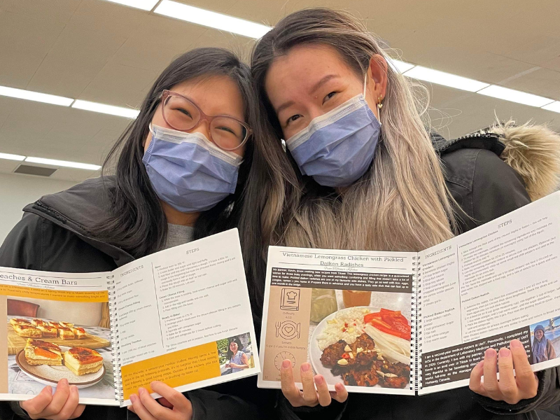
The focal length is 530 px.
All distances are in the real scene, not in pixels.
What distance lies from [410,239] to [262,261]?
41 cm

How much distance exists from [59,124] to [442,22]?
18.4ft

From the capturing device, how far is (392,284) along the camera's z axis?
1139 mm

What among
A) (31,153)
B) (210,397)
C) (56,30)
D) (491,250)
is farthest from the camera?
(31,153)

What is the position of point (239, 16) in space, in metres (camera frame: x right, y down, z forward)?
(-0.37, -1.79, 4.91)

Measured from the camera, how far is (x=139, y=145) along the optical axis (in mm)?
1585

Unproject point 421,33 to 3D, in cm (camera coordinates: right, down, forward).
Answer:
(140, -175, 529)

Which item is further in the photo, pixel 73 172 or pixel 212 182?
pixel 73 172

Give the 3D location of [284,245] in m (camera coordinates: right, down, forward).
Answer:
(0.01, 0.10, 1.45)

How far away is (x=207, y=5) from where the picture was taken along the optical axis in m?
4.73

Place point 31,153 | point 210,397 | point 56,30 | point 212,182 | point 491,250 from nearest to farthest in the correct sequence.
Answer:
1. point 491,250
2. point 210,397
3. point 212,182
4. point 56,30
5. point 31,153

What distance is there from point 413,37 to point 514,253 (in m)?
4.82

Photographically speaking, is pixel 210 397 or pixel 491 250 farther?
pixel 210 397

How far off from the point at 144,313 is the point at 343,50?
2.97ft

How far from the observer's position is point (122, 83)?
21.2 feet

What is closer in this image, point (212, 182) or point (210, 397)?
point (210, 397)

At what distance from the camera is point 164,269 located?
1196mm

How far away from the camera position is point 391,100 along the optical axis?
5.16 ft

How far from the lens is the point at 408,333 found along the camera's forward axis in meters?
1.10

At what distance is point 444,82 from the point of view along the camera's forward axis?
6.49 meters

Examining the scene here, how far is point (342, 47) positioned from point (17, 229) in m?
1.00

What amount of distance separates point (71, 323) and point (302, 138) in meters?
0.78

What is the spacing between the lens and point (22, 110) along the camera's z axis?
732 centimetres
